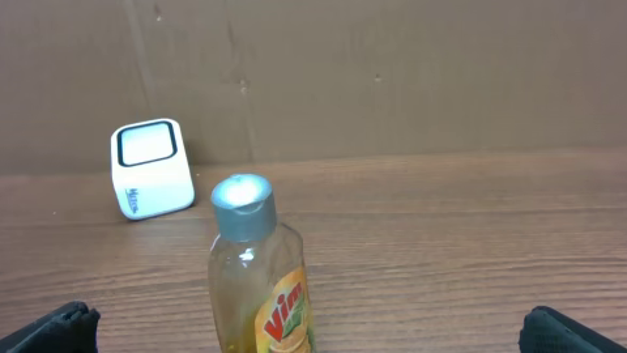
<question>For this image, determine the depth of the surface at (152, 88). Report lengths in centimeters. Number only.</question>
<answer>63.0</answer>
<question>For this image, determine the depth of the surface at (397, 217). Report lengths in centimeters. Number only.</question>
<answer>47.7</answer>
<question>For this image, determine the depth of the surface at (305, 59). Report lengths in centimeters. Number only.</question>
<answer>58.5</answer>
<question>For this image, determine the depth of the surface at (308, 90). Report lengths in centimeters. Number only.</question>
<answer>60.5</answer>
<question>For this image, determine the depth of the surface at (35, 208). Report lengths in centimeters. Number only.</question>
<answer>59.2</answer>
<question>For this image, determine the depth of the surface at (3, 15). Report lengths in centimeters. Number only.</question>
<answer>60.7</answer>
